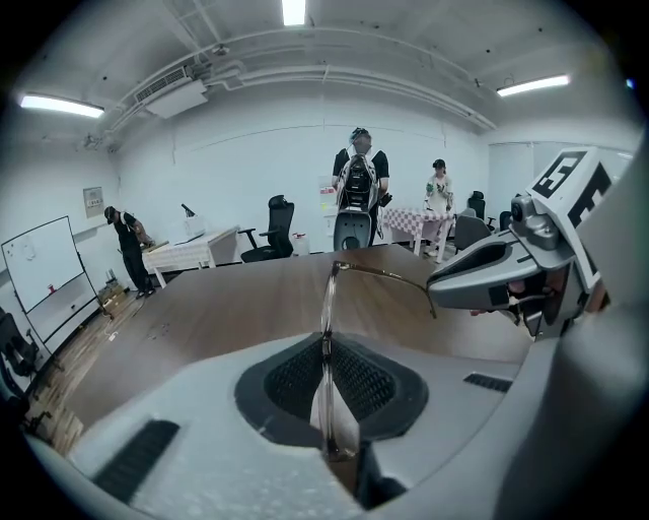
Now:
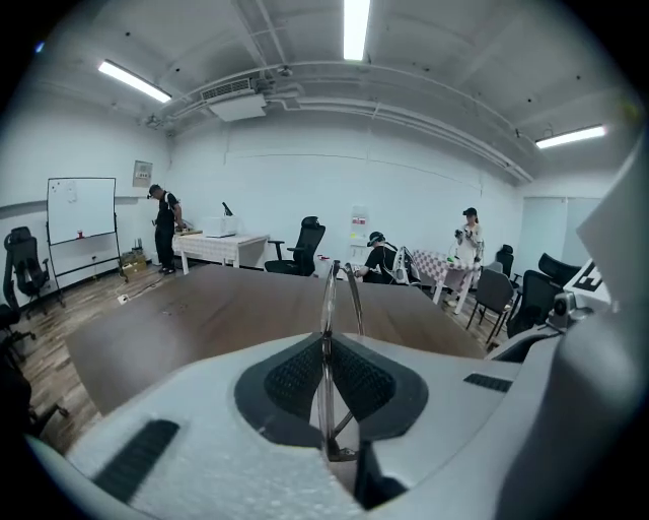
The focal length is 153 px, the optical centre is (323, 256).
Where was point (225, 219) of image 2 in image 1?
[188, 221]
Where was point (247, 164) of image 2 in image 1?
[198, 156]
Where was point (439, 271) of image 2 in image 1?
[415, 225]
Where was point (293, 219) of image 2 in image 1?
[259, 204]
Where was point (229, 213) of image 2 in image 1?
[191, 214]
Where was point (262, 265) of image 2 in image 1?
[238, 258]
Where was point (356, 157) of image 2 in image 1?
[312, 125]
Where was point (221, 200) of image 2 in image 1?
[180, 203]
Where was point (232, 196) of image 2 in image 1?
[190, 195]
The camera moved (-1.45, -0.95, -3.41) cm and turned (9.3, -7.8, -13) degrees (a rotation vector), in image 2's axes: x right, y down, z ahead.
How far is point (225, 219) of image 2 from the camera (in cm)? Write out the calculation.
In image 1: (188, 221)
Lens distortion: too large to triangulate
Estimated depth ≈ 178.2 cm
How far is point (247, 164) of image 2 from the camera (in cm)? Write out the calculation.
In image 1: (198, 156)
Lens distortion: too large to triangulate
Estimated depth ≈ 230.8 cm
